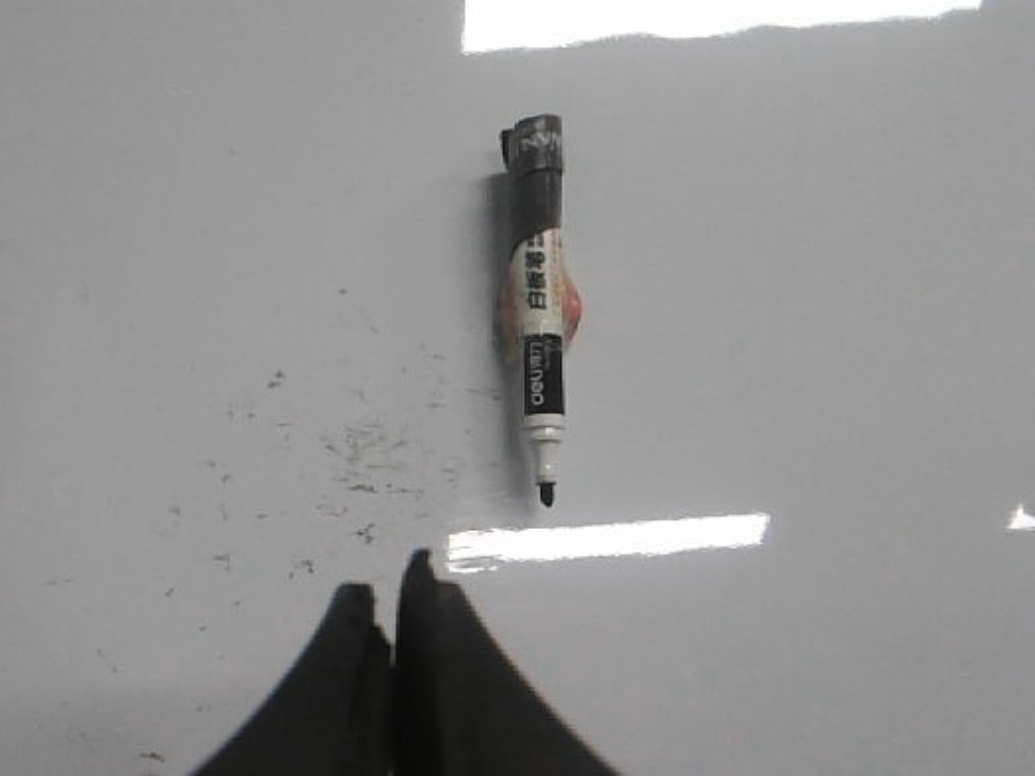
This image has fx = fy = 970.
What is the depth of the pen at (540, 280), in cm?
33.8
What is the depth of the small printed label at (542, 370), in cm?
34.0
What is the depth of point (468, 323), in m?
0.36
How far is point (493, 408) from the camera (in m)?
0.35
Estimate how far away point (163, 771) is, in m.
0.33
